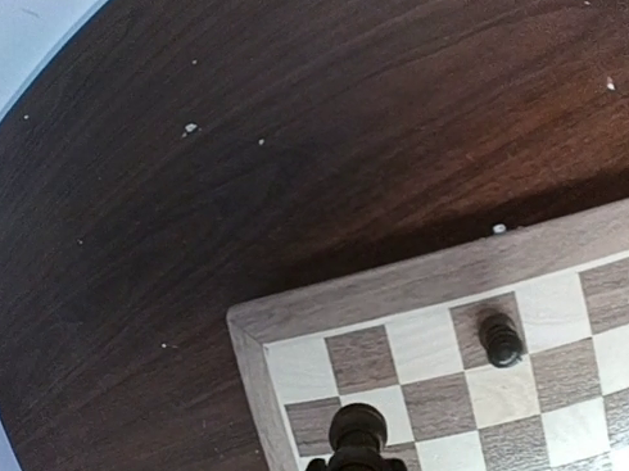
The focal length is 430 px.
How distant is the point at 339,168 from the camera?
0.233 m

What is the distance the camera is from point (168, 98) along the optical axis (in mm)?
279

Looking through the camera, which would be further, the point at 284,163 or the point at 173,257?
the point at 173,257

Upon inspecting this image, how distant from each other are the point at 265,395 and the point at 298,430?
2.5 cm

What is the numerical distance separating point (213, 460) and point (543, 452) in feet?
0.654

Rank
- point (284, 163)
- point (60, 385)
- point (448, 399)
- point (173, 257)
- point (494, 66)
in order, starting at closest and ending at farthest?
point (448, 399), point (494, 66), point (284, 163), point (173, 257), point (60, 385)

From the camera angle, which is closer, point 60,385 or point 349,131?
point 349,131

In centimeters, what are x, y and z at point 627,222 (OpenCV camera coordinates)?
(13.9, -0.7, 15.8)

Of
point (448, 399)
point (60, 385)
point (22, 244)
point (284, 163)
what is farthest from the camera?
point (22, 244)

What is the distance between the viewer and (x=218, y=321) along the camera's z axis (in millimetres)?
253

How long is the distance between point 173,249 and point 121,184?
70mm

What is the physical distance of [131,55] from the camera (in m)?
0.297

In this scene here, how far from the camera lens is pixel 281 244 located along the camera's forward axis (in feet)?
0.793

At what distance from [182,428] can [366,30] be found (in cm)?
27.5

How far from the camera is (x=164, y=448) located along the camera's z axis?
0.265m

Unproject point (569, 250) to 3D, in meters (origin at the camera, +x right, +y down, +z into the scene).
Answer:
(0.112, 0.006, 0.167)

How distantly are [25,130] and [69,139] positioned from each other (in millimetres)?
83

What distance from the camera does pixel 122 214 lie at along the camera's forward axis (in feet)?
0.939

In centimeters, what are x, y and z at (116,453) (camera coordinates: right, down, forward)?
(-15.7, 16.5, 28.3)

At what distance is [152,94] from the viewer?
285mm

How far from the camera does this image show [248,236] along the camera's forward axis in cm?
24.9

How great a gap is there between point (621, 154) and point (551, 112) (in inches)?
1.73

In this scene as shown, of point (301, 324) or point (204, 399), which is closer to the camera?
point (301, 324)
